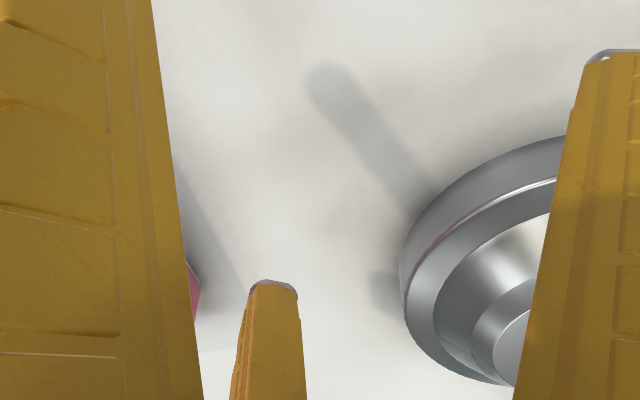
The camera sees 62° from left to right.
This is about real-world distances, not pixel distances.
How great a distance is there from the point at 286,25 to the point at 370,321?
0.551ft

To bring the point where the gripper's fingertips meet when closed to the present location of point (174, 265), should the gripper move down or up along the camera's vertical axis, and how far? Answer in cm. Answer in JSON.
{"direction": "down", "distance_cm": 2.6}

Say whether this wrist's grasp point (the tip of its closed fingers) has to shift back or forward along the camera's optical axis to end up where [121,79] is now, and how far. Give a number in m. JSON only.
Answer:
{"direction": "back", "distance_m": 0.062}

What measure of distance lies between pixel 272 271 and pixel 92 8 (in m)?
0.197

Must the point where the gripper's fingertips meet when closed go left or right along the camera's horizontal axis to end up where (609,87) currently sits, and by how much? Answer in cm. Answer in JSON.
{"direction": "right", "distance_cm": 5.5}

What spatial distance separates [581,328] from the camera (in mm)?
69

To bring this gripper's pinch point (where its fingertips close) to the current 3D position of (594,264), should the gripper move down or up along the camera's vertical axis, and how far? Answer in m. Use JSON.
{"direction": "down", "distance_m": 0.027}

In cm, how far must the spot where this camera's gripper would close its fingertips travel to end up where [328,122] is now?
7.0

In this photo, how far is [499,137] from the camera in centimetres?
20.6

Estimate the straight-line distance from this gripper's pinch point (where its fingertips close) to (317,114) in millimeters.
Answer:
69

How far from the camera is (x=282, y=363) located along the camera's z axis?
13.0 cm

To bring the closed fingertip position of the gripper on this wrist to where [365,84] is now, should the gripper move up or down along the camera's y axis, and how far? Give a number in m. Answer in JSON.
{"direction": "up", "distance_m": 0.024}

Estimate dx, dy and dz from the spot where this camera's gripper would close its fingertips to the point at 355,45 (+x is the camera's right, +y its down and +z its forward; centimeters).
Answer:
(1.0, -3.5, 4.9)

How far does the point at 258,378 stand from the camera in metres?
0.122

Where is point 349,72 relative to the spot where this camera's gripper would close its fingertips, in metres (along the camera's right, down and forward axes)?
(0.008, -0.027, 0.055)

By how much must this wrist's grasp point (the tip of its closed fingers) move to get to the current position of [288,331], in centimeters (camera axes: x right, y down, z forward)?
(-1.1, 5.4, 1.0)

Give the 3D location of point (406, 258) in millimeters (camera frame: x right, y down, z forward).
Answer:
(39, 26, 238)

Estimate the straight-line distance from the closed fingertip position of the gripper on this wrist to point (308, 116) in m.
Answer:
0.070

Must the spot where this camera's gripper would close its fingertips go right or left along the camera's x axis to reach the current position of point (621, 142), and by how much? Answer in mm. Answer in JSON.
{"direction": "right", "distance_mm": 50}

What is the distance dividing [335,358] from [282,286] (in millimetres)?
157
